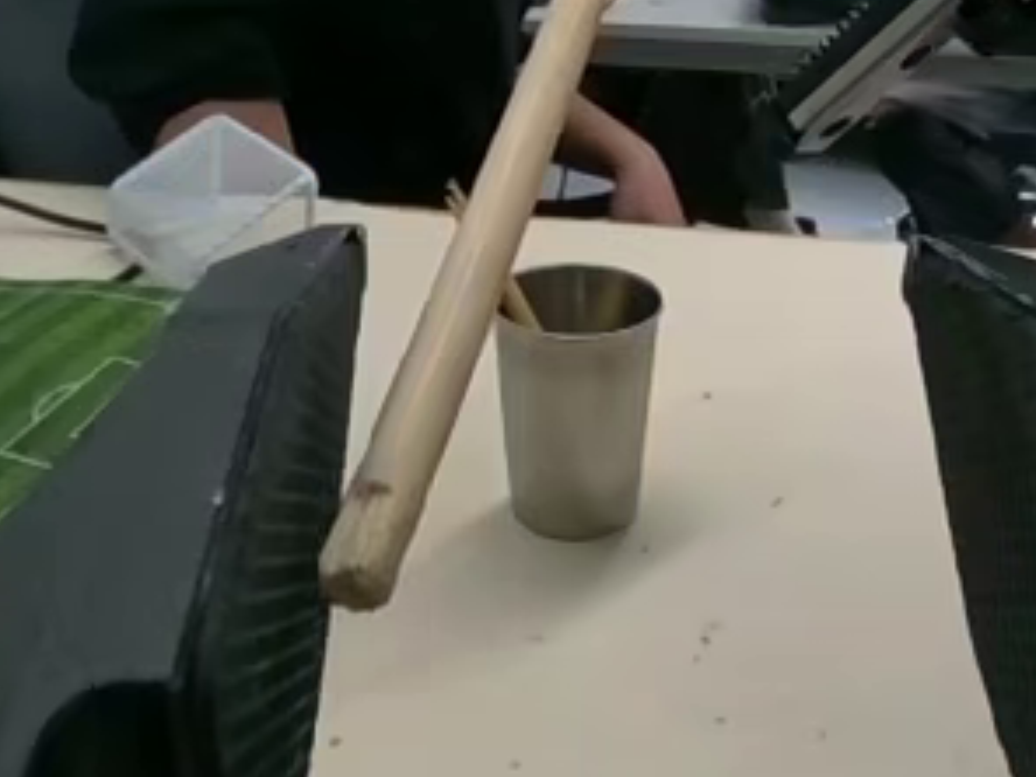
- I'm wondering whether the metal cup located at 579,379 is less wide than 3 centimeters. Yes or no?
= No
